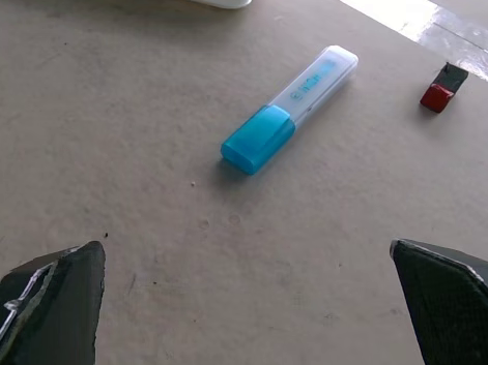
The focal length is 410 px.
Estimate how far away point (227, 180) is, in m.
0.212
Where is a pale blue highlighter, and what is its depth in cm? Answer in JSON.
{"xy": [256, 141], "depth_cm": 21.7}
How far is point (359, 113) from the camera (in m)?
0.247
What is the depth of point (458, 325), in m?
0.076
